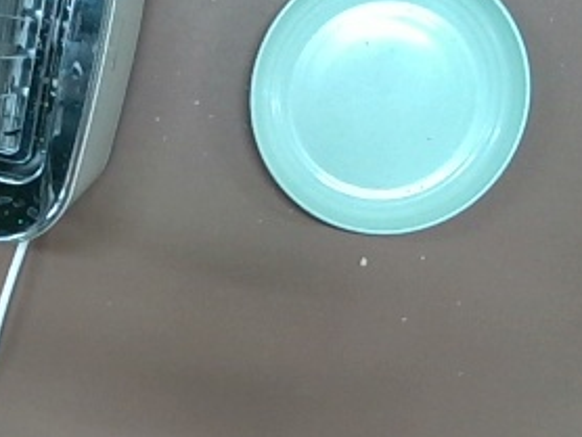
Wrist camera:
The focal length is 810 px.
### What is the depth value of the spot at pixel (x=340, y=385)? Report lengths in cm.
66.6

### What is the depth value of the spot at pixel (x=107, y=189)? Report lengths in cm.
61.5

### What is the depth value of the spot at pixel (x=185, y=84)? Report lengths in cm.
60.5

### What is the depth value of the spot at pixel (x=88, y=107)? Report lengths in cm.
42.9

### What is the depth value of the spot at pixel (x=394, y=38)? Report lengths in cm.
60.6

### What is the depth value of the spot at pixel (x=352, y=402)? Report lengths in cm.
67.0

